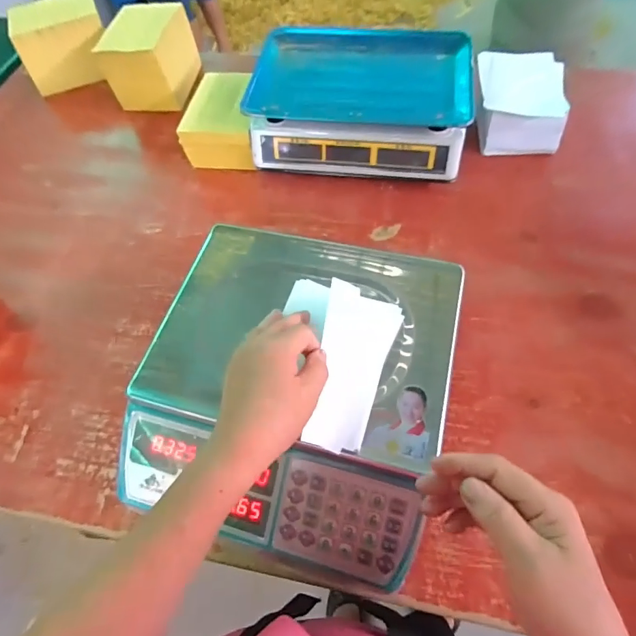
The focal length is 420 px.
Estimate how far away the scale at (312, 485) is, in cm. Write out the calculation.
Opposite edges: (308, 237), (251, 567)
True span ≈ 34.2 cm
Span in the image = √((308 − 251)² + (567 − 237)²) = 335 px
Distance = focal length × true span ÷ span in the image = 420 × 34.2 ÷ 335 = 42.9 cm
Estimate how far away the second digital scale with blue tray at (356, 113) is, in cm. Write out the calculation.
Opposite edges: (241, 98), (474, 110)
True span ≈ 37.7 cm
Span in the image = √((474 − 241)² + (110 − 98)²) = 233 px
Distance = focal length × true span ÷ span in the image = 420 × 37.7 ÷ 233 = 68.0 cm
